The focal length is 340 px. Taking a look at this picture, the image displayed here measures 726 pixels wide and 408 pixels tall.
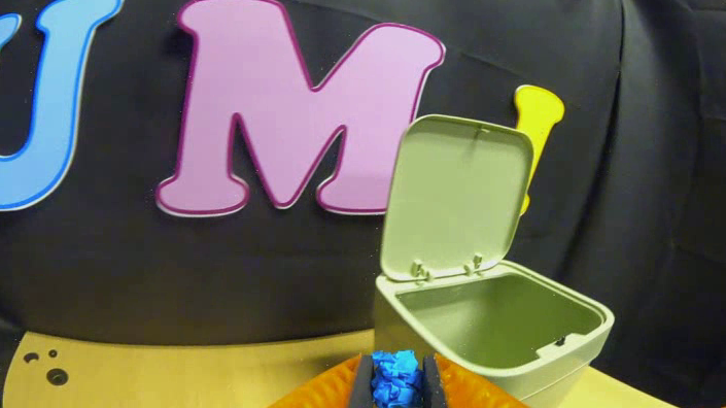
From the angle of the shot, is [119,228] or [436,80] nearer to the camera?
[119,228]

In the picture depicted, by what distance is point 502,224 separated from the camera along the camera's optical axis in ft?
1.288

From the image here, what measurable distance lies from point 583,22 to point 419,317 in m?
0.800

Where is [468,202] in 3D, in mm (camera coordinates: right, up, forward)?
(119, 2, 361)

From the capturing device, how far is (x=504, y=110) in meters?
0.524

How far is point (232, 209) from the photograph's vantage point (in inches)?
15.87

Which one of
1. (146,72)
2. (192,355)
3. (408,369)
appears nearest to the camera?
(408,369)

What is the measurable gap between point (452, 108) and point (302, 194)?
0.895 ft

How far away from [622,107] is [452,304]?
761mm

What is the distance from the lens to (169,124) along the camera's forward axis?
1.103ft

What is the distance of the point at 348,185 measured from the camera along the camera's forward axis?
45.3 cm

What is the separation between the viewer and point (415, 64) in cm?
43.5

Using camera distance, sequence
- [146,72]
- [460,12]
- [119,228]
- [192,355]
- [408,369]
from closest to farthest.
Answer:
1. [408,369]
2. [146,72]
3. [119,228]
4. [460,12]
5. [192,355]

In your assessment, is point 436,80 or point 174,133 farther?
point 436,80

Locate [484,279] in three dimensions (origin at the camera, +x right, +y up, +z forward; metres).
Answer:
(0.155, -0.111, 0.394)

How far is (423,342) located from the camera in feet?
0.809

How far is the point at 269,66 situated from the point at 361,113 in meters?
0.143

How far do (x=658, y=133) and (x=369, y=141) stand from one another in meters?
0.745

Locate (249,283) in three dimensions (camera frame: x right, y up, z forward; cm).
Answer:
(-17.0, -13.3, 45.9)

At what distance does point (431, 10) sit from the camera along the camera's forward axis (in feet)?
1.355

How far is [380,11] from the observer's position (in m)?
0.389

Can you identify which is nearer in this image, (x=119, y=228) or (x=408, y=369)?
(x=408, y=369)

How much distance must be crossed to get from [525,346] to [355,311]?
297mm
